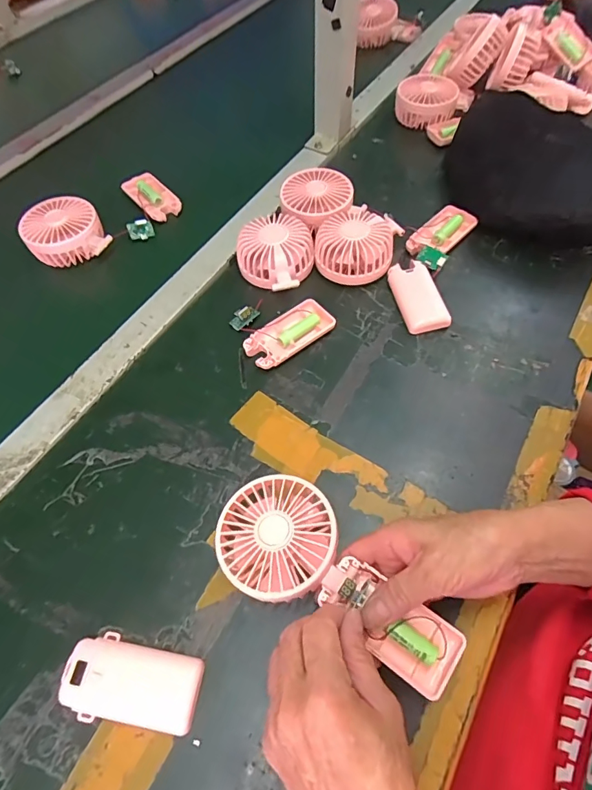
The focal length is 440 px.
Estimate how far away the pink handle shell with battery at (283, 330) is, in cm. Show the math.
Endpoints: (247, 357), (323, 308)
Real size ≈ 9.4 cm
Size in the image = √((323 - 247)² + (357 - 308)²) = 90 px
Depth = focal length · real size / size in the image = 440 · 9.4 / 90 = 46.0 cm
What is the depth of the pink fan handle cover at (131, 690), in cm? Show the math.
Endpoints: (64, 667), (197, 700)
Real size ≈ 9.4 cm
Size in the image = √((197 - 64)² + (700 - 667)²) = 137 px
Depth = focal length · real size / size in the image = 440 · 9.4 / 137 = 30.2 cm
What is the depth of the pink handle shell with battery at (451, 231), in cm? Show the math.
Endpoints: (412, 256), (466, 212)
Real size ≈ 8.4 cm
Size in the image = √((466 - 412)² + (256 - 212)²) = 70 px
Depth = focal length · real size / size in the image = 440 · 8.4 / 70 = 52.8 cm
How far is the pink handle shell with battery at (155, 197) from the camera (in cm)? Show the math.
Endpoints: (136, 175), (176, 216)
Real size ≈ 7.5 cm
Size in the image = √((176 - 136)² + (216 - 175)²) = 57 px
Depth = focal length · real size / size in the image = 440 · 7.5 / 57 = 57.9 cm
